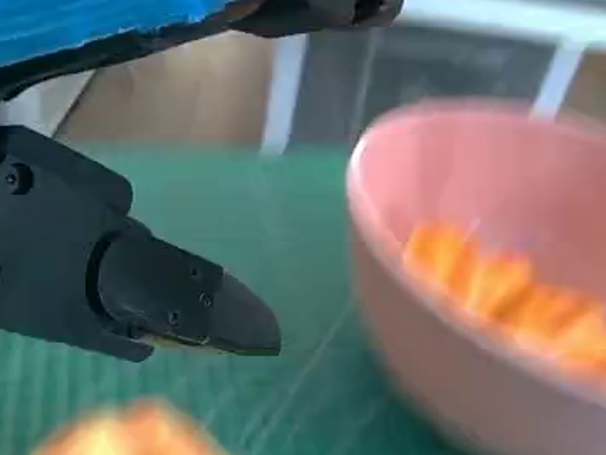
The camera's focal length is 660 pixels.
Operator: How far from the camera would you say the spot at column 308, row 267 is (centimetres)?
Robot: 36.0 cm
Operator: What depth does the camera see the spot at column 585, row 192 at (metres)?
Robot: 0.347 m
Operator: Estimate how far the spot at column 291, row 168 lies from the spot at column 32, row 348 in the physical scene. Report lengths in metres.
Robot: 0.211 m
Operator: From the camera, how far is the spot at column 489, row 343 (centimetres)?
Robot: 21.1 cm
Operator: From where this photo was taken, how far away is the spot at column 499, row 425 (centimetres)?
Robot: 23.2 cm
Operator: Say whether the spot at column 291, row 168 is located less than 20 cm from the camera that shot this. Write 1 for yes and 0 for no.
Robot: 0
